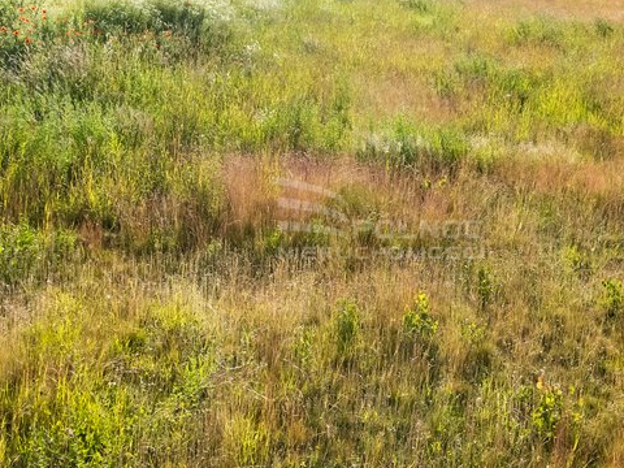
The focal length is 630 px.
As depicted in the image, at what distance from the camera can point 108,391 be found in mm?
3207

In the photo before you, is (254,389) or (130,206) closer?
(254,389)

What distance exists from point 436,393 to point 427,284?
111cm

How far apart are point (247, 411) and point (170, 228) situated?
2289mm

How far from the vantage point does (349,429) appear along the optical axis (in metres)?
3.14

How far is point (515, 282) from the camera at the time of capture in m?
4.31

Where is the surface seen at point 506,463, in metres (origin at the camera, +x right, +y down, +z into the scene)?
(0.91, 1.07, 2.86)

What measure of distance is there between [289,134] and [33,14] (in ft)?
17.2

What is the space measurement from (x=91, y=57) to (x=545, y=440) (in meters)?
7.45

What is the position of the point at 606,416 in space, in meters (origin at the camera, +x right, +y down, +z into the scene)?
(1.50, 0.93, 3.07)

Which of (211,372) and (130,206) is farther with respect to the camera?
(130,206)

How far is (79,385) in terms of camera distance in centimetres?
321

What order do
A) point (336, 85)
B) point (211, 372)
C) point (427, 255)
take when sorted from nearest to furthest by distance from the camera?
1. point (211, 372)
2. point (427, 255)
3. point (336, 85)

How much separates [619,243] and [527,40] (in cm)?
953

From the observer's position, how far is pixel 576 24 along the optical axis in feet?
50.1

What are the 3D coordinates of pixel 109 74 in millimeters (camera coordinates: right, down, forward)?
(-2475, -1988, 8081)

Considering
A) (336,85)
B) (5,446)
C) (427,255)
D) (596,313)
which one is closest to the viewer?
(5,446)

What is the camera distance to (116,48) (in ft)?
29.4

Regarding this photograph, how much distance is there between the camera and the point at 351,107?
8.23m

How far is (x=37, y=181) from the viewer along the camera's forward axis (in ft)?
18.1

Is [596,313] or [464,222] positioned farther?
[464,222]

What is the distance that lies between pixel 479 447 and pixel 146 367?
5.77 ft

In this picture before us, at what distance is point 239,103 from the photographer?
780 cm
